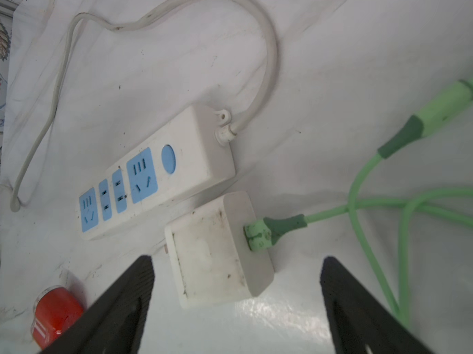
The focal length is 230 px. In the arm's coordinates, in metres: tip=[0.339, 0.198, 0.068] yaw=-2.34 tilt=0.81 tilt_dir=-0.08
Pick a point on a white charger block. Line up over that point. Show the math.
White charger block: at (219, 252)
Going straight down, the gripper lands at: (289, 242)
Gap right in the image: about -0.028 m
Gap up in the image: about -0.002 m
Image right, in the arm's axes = (cos(yaw), sin(yaw)) = (cos(-2.34), sin(-2.34)) = (-0.696, -0.718)
Image up, in the arm's axes = (-sin(yaw), cos(yaw)) = (0.718, -0.696)
Move = gap right * image right + gap up * image up = -0.028 * (-0.696, -0.718) + (-0.002) * (0.718, -0.696) = (0.018, 0.021) m
Target = tip + move = (0.339, 0.198) + (0.018, 0.021) = (0.357, 0.219) m
Distance to move = sqrt(0.018^2 + 0.021^2) = 0.028 m
Lined up before the move (within 0.02 m)? 0.028 >= 0.02, so no
